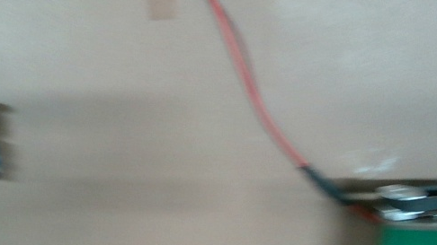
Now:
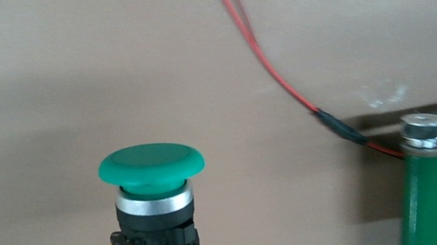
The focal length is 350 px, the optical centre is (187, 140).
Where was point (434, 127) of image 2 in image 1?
[408, 203]
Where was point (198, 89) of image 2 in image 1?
[196, 127]
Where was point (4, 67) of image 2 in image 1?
[26, 78]
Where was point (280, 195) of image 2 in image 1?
[259, 240]
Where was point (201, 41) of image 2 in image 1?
[206, 85]
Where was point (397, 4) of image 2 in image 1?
[394, 81]
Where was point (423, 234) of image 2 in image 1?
out of view
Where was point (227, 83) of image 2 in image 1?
[223, 127]
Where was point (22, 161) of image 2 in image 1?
[24, 165]
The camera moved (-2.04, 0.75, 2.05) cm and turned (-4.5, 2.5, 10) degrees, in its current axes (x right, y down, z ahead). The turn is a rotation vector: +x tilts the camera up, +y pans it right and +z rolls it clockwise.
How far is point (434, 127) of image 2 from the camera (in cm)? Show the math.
Match in image 1: (408, 203)
Lens distortion: small
With the camera's turn undone = (408, 203) rotated by (4.5, -2.5, -10) degrees = (391, 137)
Shift in x = 391 - 434 = -43 px
Pixels from centre = 391 - 187 = 204 px
Depth = (focal length * move right - pixels from centre * move ahead) / shift = (350 * (-2.04) - 204 * 2.05) / (-43) = (-714 - 418.2) / (-43) = -1132.2 / (-43) = 26.3 cm
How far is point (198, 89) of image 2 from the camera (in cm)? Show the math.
Match in image 1: (196, 127)
Lens distortion: small
With the camera's turn undone = (196, 127) rotated by (4.5, -2.5, -10) degrees = (176, 99)
Shift in x = 176 - 198 = -22 px
Pixels from centre = 176 - 187 = -11 px
Depth = (focal length * move right - pixels from centre * move ahead) / shift = (350 * (-2.04) - (-11) * 2.05) / (-22) = (-714 - (-22.55)) / (-22) = -691.45 / (-22) = 31.4 cm
